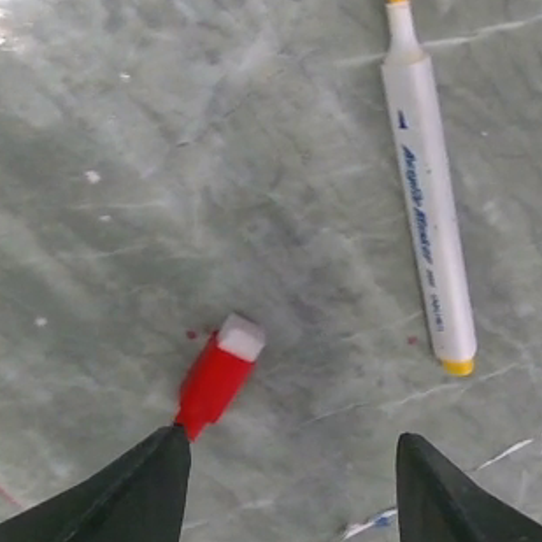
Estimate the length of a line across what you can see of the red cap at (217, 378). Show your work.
Physical size ≈ 1.6 cm
Endpoints: (193, 363), (238, 392)
Size in pixels = √((238 − 193)² + (392 − 363)²) = 54 px
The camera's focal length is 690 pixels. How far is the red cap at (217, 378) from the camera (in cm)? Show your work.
Distance from the camera = focal length × physical size ÷ size in pixels = 690 × 1.6 ÷ 54 = 20.4 cm
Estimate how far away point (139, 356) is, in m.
0.20
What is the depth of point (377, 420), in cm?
22.7
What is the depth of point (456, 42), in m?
0.17
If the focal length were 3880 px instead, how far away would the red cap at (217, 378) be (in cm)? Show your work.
Distance from the camera = focal length × physical size ÷ size in pixels = 3880 × 1.6 ÷ 54 = 115.0 cm
